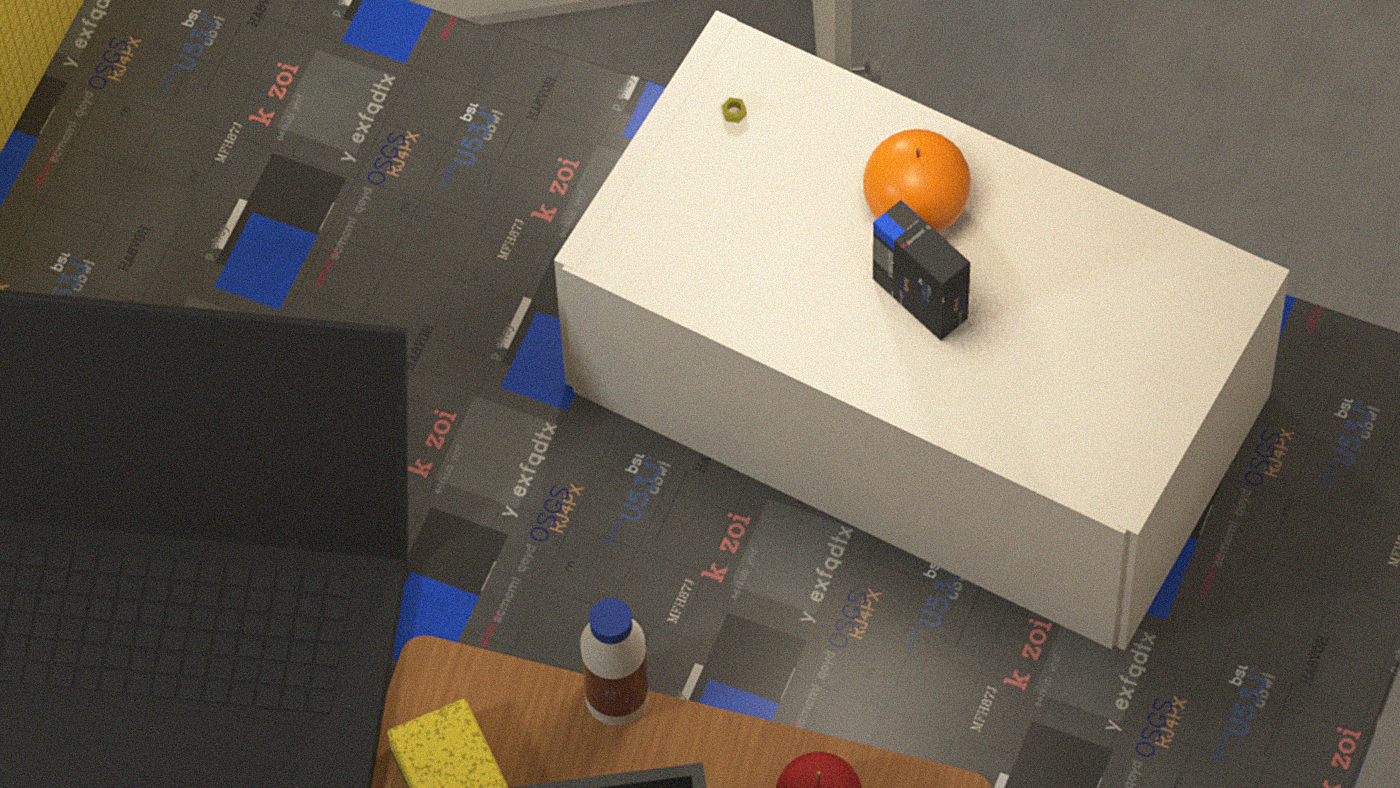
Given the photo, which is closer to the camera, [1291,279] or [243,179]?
[243,179]

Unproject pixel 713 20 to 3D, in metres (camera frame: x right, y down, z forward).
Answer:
(0.010, -0.276, 3.806)

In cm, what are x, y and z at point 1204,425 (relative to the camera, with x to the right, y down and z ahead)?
(35.7, 2.2, 365.0)

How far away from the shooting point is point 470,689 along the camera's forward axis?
3.75 m

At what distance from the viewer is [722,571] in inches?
149.36

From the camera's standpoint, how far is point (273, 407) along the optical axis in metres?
3.72

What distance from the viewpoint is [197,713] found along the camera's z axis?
3731 mm

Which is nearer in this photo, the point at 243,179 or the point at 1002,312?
the point at 1002,312

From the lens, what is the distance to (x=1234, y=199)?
4940 mm

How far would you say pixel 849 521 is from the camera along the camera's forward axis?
3807 mm

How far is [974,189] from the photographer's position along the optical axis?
3.73m

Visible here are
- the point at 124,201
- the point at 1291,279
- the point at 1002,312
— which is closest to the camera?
the point at 1002,312

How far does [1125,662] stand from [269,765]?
0.62m

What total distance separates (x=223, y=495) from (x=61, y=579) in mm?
136

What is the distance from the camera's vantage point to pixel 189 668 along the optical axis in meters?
3.75

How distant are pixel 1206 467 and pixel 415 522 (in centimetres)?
58.5

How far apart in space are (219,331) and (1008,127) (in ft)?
4.82
